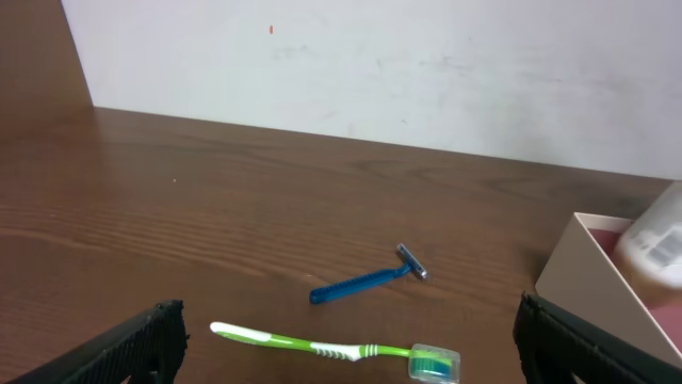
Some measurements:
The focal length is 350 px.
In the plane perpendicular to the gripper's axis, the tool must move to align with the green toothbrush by 68 mm to the right and 150 mm down.
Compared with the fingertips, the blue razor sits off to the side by 6 mm to the right.
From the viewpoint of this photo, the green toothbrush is 252 mm away.
